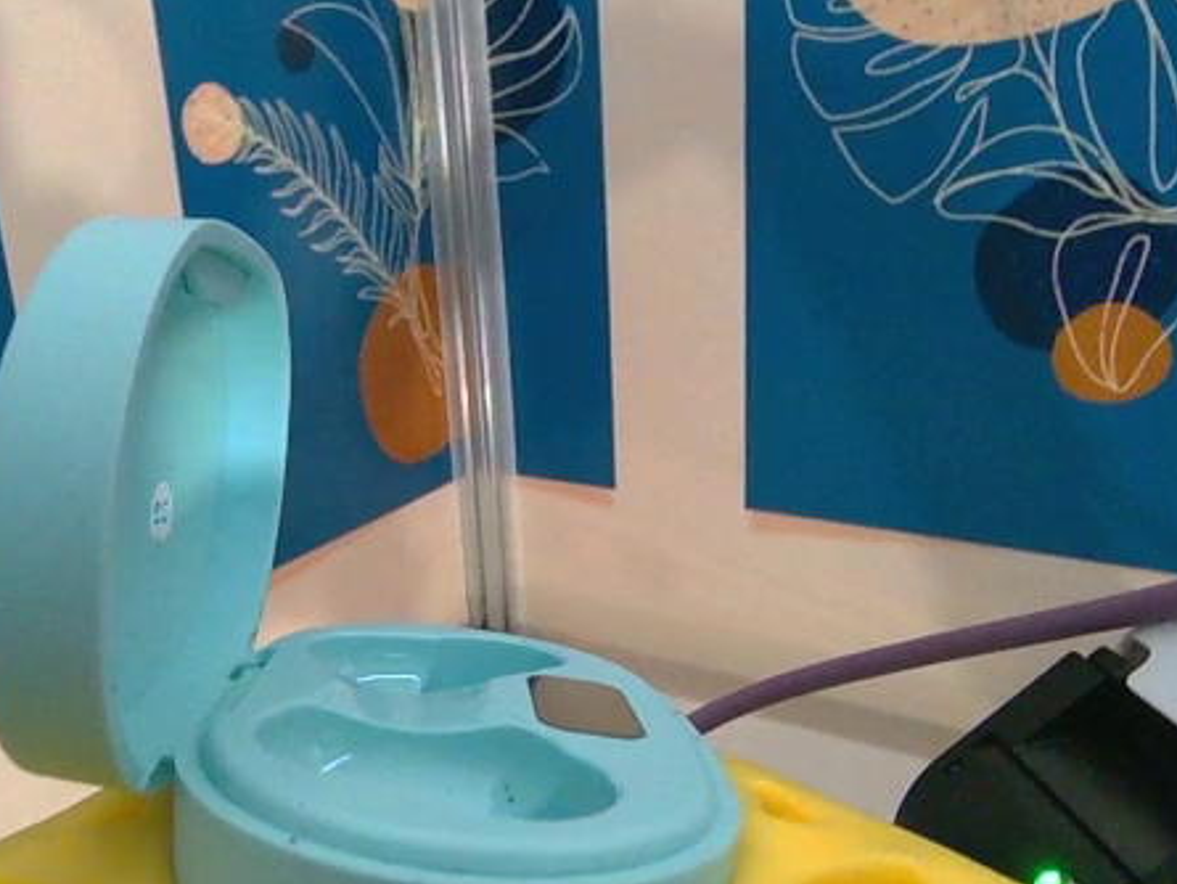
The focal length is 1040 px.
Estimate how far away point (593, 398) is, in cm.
85.3
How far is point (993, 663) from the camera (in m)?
0.71
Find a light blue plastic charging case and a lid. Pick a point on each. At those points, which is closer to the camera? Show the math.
Light blue plastic charging case: at (456, 840), depth: about 5.7 cm
Lid: at (138, 546), depth: about 8.1 cm
Comparison: 5.7 < 8.1
Closer: light blue plastic charging case
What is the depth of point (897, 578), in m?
0.73
